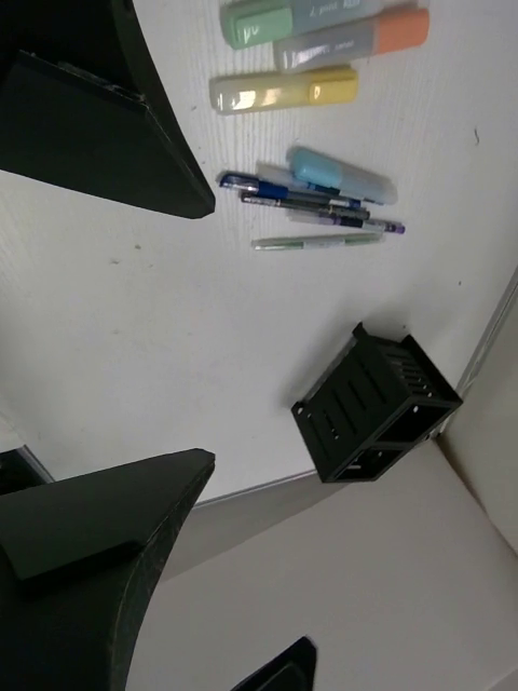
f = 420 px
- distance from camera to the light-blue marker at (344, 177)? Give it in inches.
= 15.3
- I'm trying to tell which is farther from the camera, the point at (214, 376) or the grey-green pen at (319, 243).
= point at (214, 376)
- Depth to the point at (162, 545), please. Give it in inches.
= 3.7
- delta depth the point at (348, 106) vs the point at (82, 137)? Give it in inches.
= 10.5
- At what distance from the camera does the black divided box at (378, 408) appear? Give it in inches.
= 20.3
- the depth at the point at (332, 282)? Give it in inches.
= 19.7
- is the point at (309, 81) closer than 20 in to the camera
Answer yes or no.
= Yes.
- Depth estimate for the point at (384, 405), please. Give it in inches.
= 19.9
